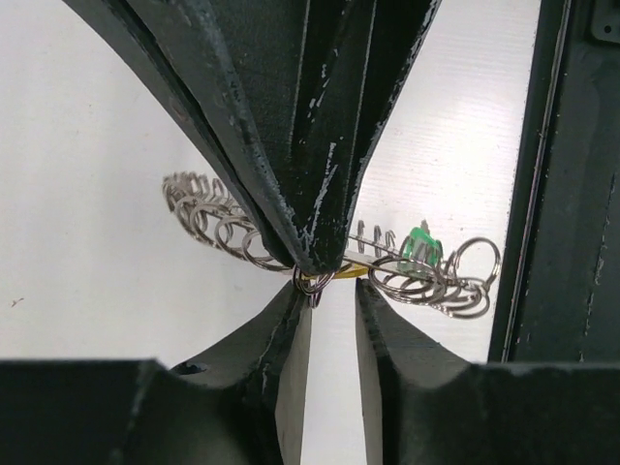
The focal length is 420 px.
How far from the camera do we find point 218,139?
91mm

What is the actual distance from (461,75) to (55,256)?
37.1cm

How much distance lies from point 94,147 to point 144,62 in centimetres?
30.6

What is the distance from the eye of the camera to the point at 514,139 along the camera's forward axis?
35.0cm

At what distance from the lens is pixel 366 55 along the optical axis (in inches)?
3.89

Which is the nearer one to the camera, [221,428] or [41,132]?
[221,428]

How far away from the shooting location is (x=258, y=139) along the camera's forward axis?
84 mm

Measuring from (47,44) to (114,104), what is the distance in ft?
0.223

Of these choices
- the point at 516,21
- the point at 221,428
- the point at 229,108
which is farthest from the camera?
the point at 516,21

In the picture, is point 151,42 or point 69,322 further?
point 69,322

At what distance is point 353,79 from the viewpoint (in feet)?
0.323

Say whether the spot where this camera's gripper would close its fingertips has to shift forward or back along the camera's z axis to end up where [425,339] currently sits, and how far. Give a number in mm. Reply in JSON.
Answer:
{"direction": "back", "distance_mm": 60}

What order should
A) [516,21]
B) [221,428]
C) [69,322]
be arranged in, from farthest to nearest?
[69,322], [516,21], [221,428]

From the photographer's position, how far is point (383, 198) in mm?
356

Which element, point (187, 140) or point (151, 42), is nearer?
point (151, 42)

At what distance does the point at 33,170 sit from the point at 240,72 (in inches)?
13.78

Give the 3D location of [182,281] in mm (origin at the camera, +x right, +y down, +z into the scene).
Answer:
(-107, 41, 362)

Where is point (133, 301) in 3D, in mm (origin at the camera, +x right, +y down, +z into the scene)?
(-149, 59, 364)

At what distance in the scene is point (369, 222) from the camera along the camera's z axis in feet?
1.176

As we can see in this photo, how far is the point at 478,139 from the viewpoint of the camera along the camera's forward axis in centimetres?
35.2

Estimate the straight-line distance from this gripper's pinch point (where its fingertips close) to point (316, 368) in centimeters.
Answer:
24.4

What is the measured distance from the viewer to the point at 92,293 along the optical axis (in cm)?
36.3

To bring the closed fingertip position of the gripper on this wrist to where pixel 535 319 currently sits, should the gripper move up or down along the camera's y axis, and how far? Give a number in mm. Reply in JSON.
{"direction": "down", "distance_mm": 59}

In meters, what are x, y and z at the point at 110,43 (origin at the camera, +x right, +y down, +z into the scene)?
(-0.040, -0.038, 0.087)

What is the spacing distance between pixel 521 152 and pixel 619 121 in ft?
0.300

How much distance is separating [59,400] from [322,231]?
80 mm

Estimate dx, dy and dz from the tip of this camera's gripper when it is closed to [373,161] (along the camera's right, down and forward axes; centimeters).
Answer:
(4.6, -8.0, 20.4)
